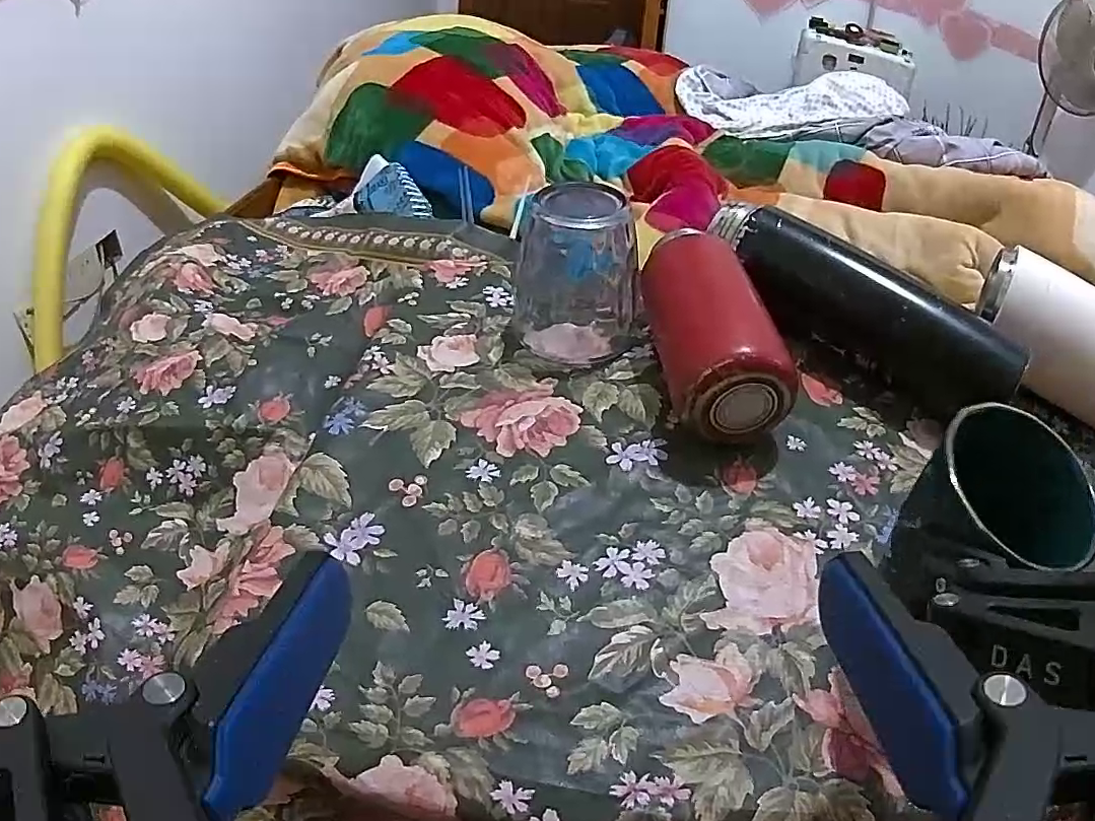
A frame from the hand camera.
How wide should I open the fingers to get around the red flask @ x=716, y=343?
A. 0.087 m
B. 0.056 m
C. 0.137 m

B. 0.056 m

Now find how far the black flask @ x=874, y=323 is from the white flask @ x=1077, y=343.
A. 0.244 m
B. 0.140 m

B. 0.140 m

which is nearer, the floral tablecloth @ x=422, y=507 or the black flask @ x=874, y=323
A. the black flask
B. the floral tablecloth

B. the floral tablecloth

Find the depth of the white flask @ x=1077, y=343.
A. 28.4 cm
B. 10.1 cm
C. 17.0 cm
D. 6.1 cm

A. 28.4 cm

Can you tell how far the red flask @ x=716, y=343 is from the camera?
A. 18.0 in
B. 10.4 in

B. 10.4 in

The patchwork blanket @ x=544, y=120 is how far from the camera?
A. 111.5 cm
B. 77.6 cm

B. 77.6 cm

